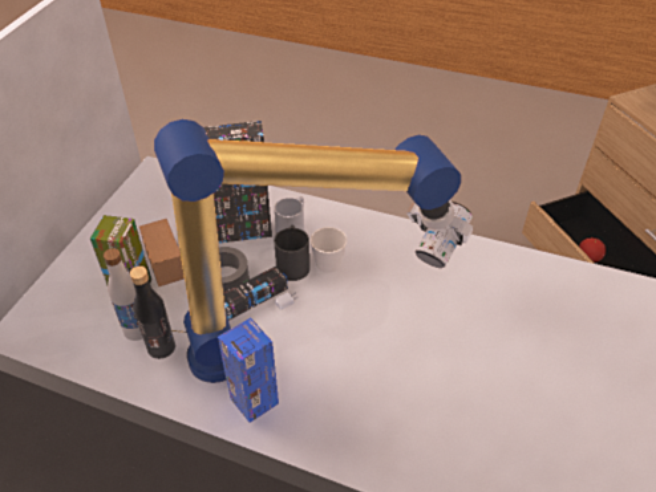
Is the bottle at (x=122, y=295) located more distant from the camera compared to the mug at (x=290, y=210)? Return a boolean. false
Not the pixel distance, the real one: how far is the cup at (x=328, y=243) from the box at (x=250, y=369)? 0.47 m
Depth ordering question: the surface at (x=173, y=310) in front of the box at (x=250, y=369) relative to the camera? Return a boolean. false
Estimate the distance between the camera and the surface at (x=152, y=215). 1.65 m
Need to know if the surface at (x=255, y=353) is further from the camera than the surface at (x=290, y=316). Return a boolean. false
